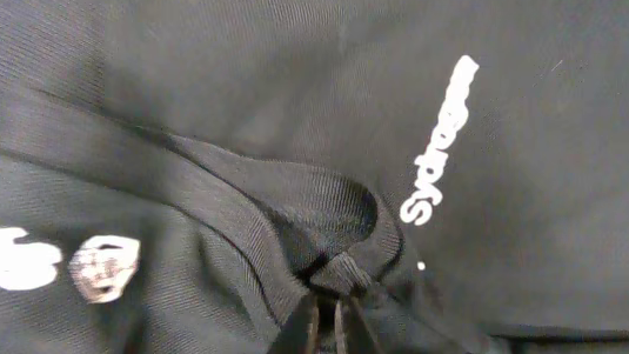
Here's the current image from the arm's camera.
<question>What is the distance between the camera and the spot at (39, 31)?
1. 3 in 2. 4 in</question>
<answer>2.</answer>
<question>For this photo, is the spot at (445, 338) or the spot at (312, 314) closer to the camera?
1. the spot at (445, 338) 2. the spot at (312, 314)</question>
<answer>2.</answer>
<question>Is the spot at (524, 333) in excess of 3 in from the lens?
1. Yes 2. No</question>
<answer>1.</answer>
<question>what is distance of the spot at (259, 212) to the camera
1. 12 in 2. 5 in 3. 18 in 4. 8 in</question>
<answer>2.</answer>
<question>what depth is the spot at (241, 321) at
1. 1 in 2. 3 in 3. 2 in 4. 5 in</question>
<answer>4.</answer>
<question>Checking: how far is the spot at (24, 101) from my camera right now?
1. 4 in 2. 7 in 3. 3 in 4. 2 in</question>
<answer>1.</answer>
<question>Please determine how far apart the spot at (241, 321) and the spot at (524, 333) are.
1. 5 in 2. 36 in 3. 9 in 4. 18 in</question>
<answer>1.</answer>
